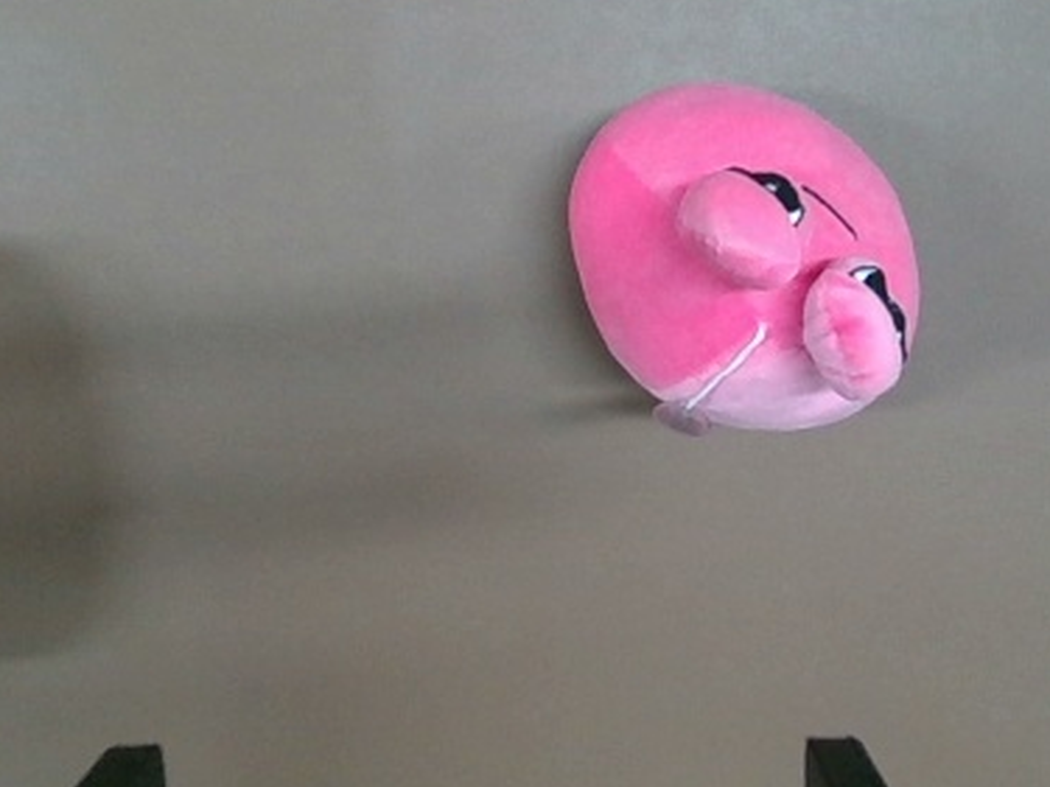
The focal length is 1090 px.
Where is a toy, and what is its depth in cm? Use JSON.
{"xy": [740, 242], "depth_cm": 40.8}
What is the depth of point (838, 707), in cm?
64.9
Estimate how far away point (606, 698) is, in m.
0.653
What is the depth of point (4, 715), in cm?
66.7
